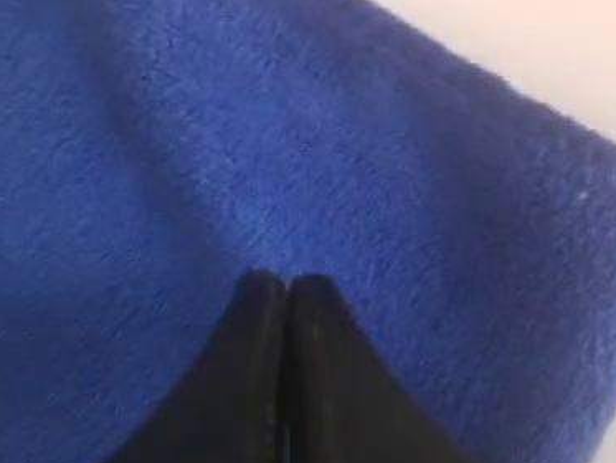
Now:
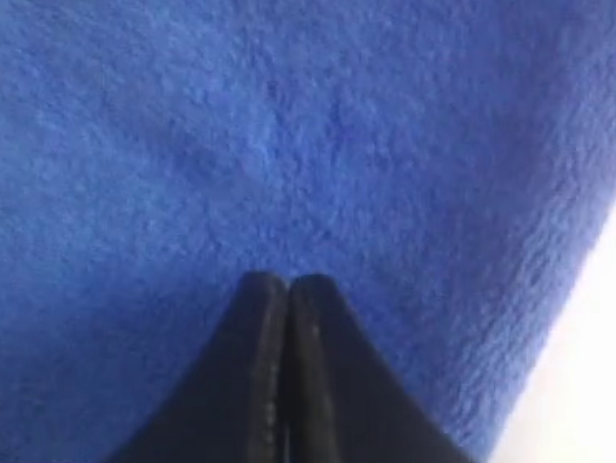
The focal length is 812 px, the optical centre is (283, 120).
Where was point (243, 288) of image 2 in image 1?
on the gripper
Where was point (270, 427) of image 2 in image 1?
on the gripper
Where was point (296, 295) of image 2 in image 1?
on the gripper
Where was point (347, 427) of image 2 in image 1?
on the gripper
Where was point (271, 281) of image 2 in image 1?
on the gripper
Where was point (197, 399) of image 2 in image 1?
on the gripper
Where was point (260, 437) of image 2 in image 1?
on the gripper
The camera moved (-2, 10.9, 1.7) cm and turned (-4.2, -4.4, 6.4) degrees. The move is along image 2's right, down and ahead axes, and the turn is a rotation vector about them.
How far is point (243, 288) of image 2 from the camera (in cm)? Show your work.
In image 1: it moves with the camera, so can't triangulate
Estimated depth ≈ 11.1 cm
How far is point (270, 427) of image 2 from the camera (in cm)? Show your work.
In image 1: it moves with the camera, so can't triangulate
Estimated depth ≈ 7.8 cm
